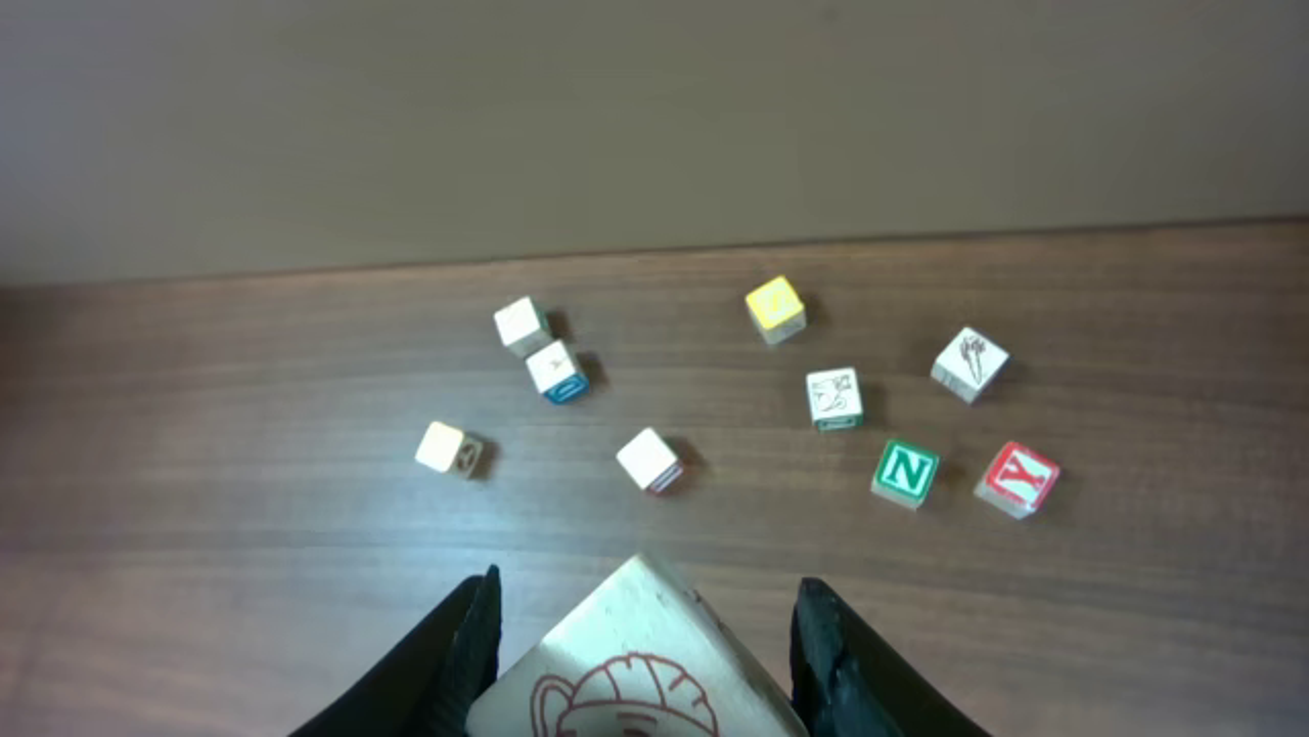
<question>What does the green cube near [907, 469] measure across (centimeters)?</question>
<answer>3 centimeters</answer>
<question>What does the cream hammer cube near [970, 361] measure across (centimeters)?</question>
<answer>3 centimeters</answer>
<question>Depth reading at the cream hammer cube near [970, 361] (centimeters)?</question>
<answer>40 centimeters</answer>
